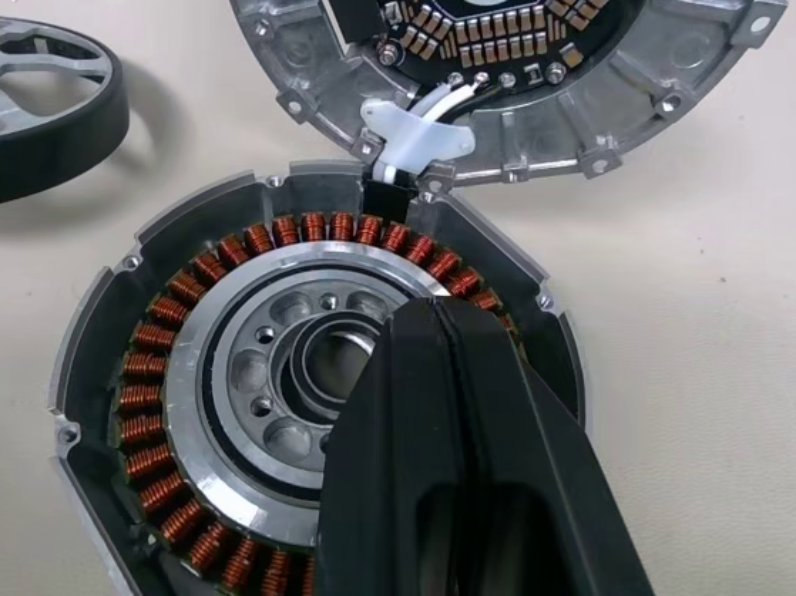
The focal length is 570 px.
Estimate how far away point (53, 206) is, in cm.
14.6
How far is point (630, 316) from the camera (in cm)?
13.3
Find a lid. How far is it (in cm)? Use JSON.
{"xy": [570, 34], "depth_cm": 10.2}
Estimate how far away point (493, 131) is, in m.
0.114
